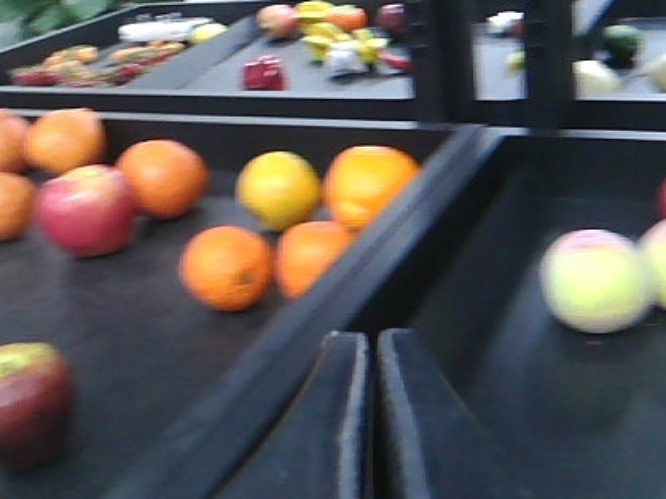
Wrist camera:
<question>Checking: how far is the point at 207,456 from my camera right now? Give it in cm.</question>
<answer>Around 43.8 cm.</answer>
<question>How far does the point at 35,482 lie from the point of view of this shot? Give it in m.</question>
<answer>Around 0.541 m.</answer>
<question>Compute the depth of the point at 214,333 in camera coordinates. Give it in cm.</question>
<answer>Around 67.8 cm.</answer>
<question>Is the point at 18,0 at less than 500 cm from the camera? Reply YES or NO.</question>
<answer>YES.</answer>
